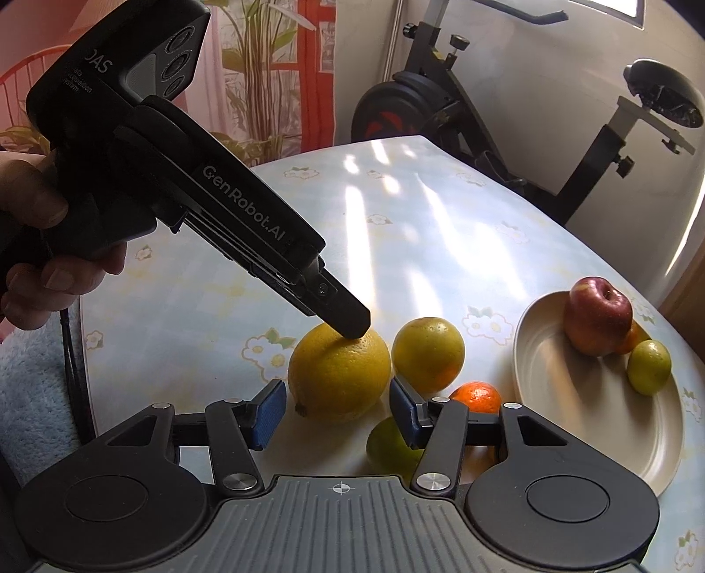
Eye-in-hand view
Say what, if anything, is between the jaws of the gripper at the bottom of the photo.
A large yellow citrus fruit is between its jaws.

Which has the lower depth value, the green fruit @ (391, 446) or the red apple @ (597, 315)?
green fruit

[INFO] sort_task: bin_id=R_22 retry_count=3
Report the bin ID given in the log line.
The bin ID is R_22.

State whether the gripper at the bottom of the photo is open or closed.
It is open.

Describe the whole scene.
Several fruits in yellow, green and orange sit on a table with a pale floral cover, next to a beige plate holding a red apple and other fruit. A gripper is in the foreground, and a hand at the left holds a black device marked GenRobot.AI over the table. An exercise bike stands against the wall in the background.

